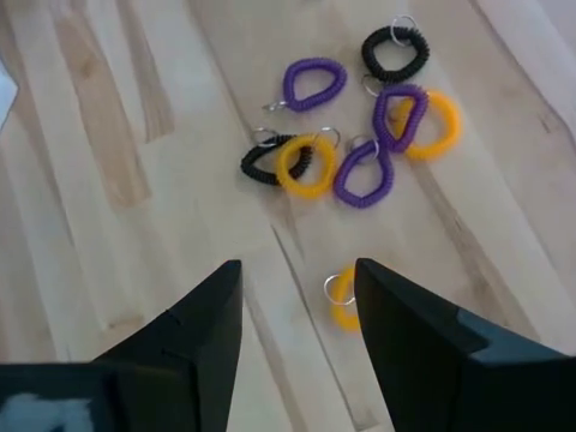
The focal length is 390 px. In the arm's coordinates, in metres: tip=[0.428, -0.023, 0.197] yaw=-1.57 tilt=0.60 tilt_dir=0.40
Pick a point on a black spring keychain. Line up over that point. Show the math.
Black spring keychain: pixel (408, 37)
Spot straight below the gripper: (348, 285)
Offset right in the image ~ 0.055 m
Offset up in the image ~ 0.199 m
Image right, in the arm's axes = (cos(yaw), sin(yaw)) = (cos(-1.57), sin(-1.57)) = (0.001, -1.000)
Image up, in the arm's axes = (-sin(yaw), cos(yaw)) = (1.000, 0.001)
Move = offset right * image right + offset up * image up = 0.055 * (0.001, -1.000) + 0.199 * (1.000, 0.001) = (0.199, -0.055) m
Goal = tip + move = (0.428, -0.023) + (0.199, -0.055) = (0.627, -0.078) m
Distance to move = sqrt(0.199**2 + (-0.055)**2) = 0.206 m
Already lined up (within 0.02 m)? 0.206 >= 0.02, so no
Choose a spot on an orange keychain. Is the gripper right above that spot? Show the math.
Orange keychain: pixel (430, 151)
Spot straight below the gripper: (348, 285)
Offset right in the image ~ 0.065 m
Offset up in the image ~ 0.102 m
Image right, in the arm's axes = (cos(yaw), sin(yaw)) = (cos(-1.57), sin(-1.57)) = (0.001, -1.000)
Image up, in the arm's axes = (-sin(yaw), cos(yaw)) = (1.000, 0.001)
Move = offset right * image right + offset up * image up = 0.065 * (0.001, -1.000) + 0.102 * (1.000, 0.001) = (0.102, -0.065) m
Goal = tip + move = (0.428, -0.023) + (0.102, -0.065) = (0.530, -0.088) m
Distance to move = sqrt(0.102**2 + (-0.065)**2) = 0.121 m
Lined up (within 0.02 m)? 0.121 >= 0.02, so no
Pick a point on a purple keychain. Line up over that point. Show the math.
Purple keychain: pixel (317, 64)
Spot straight below the gripper: (348, 285)
Offset right in the image ~ -0.019 m
Offset up in the image ~ 0.183 m
Image right, in the arm's axes = (cos(yaw), sin(yaw)) = (cos(-1.57), sin(-1.57)) = (0.001, -1.000)
Image up, in the arm's axes = (-sin(yaw), cos(yaw)) = (1.000, 0.001)
Move = offset right * image right + offset up * image up = -0.019 * (0.001, -1.000) + 0.183 * (1.000, 0.001) = (0.183, 0.019) m
Goal = tip + move = (0.428, -0.023) + (0.183, 0.019) = (0.611, -0.004) m
Distance to move = sqrt(0.183**2 + 0.019**2) = 0.184 m
Already lined up (within 0.02 m)? 0.184 >= 0.02, so no
